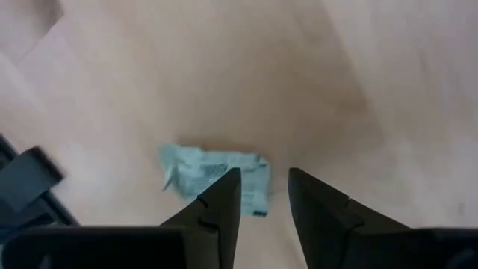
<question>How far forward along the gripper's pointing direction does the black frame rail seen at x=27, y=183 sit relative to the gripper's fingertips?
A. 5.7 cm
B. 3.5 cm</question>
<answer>B</answer>
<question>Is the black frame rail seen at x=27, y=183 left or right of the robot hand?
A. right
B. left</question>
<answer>B</answer>
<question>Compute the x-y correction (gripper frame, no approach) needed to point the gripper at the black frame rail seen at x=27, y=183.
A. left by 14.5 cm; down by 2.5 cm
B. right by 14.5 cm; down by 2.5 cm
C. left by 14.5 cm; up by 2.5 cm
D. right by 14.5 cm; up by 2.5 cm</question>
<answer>A</answer>
